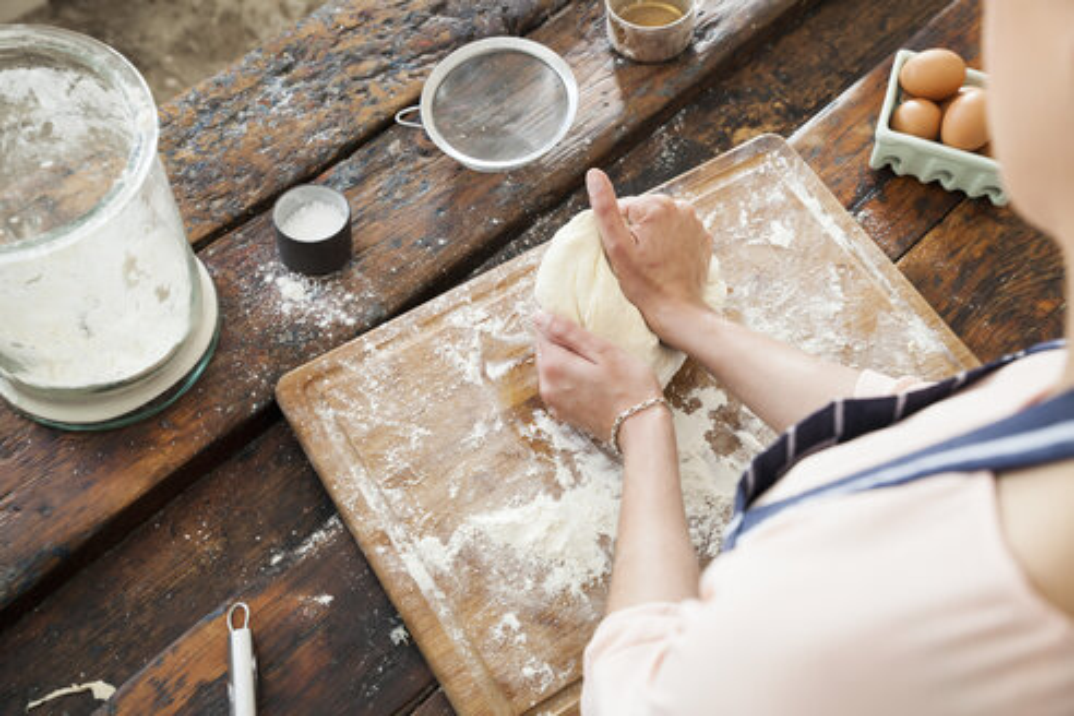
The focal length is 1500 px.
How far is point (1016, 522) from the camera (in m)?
0.894
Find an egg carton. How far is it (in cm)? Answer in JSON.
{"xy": [931, 151], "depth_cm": 137.3}
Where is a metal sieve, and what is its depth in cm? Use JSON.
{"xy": [496, 103], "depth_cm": 142.7}
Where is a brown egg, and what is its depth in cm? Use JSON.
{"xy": [933, 75], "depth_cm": 137.2}
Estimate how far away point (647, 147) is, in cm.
146.3
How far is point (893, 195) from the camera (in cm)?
142.7
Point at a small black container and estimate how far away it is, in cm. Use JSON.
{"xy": [313, 230], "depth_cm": 135.3}
